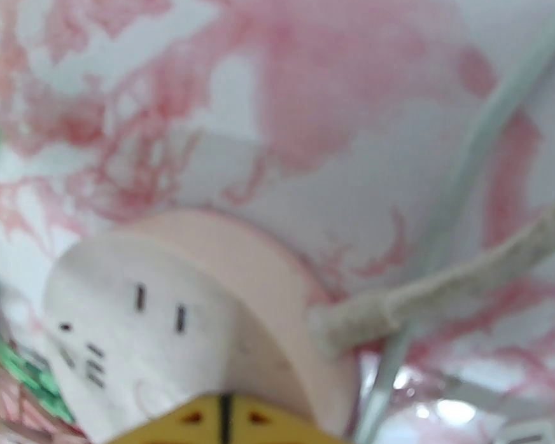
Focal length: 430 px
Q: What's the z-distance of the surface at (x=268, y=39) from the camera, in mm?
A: Roughly 100 mm from the viewpoint.
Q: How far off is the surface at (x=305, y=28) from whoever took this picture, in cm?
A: Estimated at 9.5 cm.
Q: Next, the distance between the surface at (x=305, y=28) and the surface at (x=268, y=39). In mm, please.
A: ~11 mm
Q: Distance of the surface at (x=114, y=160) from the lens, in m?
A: Looks like 0.131 m.
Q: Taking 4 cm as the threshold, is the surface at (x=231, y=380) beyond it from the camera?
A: Yes
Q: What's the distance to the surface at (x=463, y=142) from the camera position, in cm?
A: 8.7 cm, roughly.
